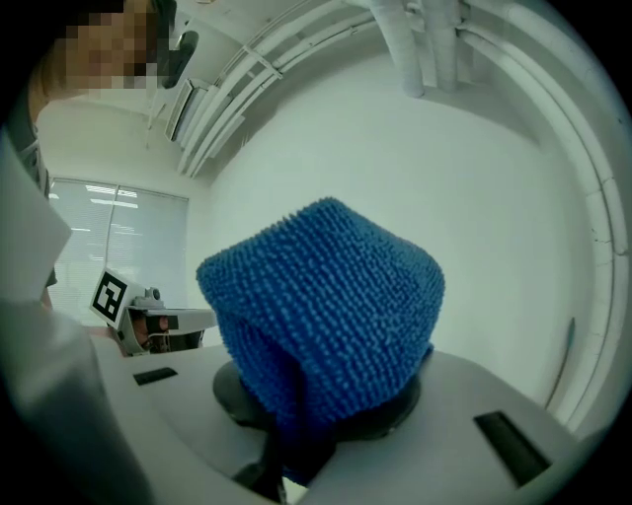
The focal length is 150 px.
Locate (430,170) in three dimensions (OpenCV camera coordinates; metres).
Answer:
(0.468, -0.337, 0.485)

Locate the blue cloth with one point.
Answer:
[325, 306]

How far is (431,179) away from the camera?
484mm

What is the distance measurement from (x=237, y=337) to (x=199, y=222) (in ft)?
8.491

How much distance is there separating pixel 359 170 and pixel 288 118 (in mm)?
943

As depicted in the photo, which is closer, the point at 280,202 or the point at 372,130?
the point at 372,130

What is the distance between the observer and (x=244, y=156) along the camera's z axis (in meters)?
1.395

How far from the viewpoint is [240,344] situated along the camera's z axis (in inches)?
1.85

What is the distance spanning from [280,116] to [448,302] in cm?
179.7

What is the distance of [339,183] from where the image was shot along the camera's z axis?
2.365ft

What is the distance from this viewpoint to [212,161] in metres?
2.052

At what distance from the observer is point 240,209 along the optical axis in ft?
4.218

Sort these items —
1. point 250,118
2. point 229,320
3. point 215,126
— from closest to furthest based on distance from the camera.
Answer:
point 229,320 < point 215,126 < point 250,118

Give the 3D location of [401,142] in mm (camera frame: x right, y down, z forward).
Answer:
(393, -508, 549)

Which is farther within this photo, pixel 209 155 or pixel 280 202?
pixel 209 155

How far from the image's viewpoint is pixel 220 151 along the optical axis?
186.8 centimetres

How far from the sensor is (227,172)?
1.627 m

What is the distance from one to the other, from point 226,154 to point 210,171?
56.4 centimetres
